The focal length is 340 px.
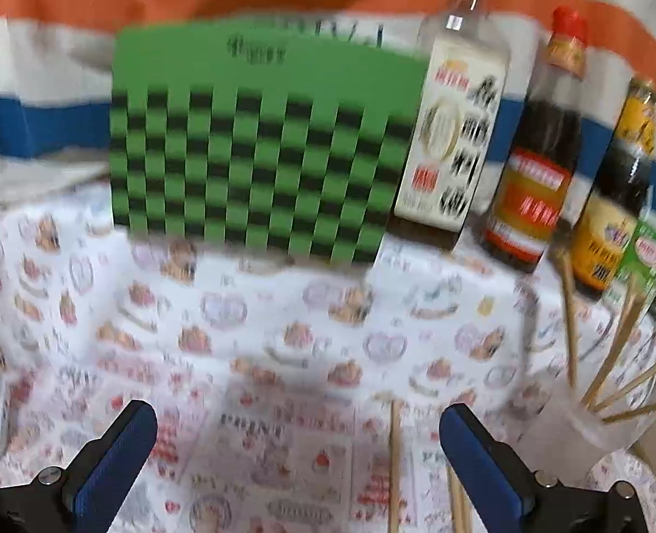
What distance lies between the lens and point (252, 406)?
0.851 ft

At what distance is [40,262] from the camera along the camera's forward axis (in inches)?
8.69

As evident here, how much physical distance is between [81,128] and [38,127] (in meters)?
0.04

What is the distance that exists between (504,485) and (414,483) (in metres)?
0.20

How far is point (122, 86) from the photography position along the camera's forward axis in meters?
0.15

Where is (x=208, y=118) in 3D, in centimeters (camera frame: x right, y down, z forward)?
(-6.2, -8.2, 16.1)

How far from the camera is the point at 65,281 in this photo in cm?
22.9

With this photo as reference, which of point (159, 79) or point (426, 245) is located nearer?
point (159, 79)

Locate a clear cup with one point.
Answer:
(588, 423)

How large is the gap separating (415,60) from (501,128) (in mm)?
139

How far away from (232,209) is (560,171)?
25.7 cm

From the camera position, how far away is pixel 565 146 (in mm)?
221

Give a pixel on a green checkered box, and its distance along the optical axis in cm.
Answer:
[253, 159], 17.5 cm

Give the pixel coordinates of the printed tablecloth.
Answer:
[357,526]

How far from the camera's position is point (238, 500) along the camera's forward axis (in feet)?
0.59

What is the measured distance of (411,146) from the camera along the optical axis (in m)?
0.23

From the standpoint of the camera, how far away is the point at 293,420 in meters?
0.26

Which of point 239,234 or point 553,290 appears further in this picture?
point 553,290

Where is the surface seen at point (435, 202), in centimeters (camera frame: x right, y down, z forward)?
(8.1, -4.9, 24.3)
